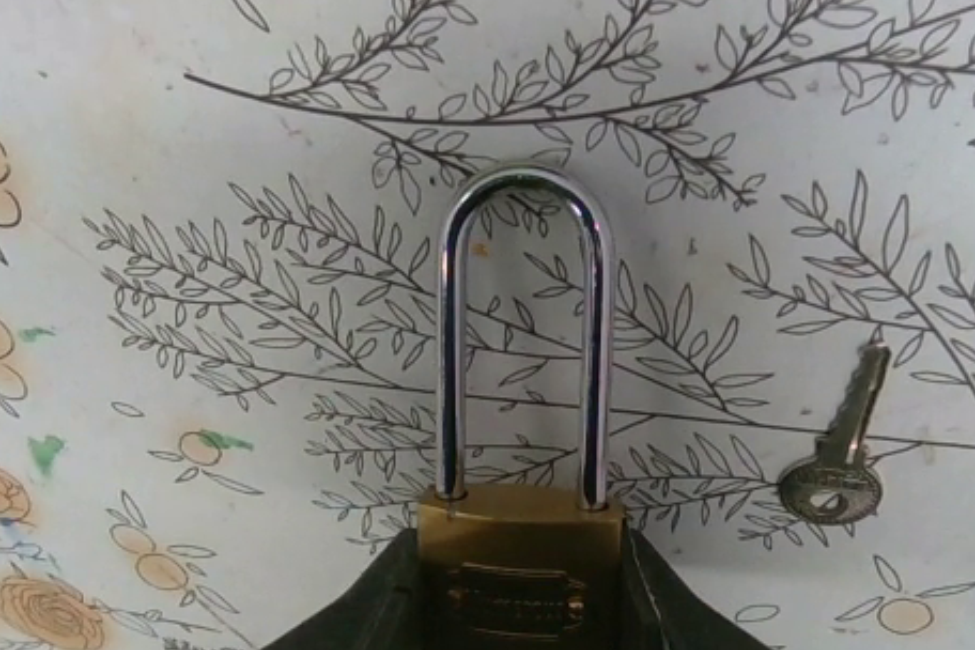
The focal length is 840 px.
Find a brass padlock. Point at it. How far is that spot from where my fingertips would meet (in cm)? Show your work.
Where the fingertips would meet: pixel (525, 549), depth ~ 14.9 cm
Brass padlock: pixel (520, 561), depth ~ 12.6 cm
Ahead = object depth - fingertip depth = 12.6 - 14.9 = -2.3 cm
Right of the fingertips ~ 0.0 cm
Down from the fingertips ~ -0.1 cm
Distance = sqrt(ahead**2 + right**2 + down**2) = sqrt((-2.3)**2 + 0.0**2 + (-0.1)**2) = 2.3 cm
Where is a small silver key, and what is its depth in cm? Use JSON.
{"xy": [834, 486], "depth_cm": 13.4}
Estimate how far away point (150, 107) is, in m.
0.117
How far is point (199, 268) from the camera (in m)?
0.132
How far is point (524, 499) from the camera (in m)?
0.131
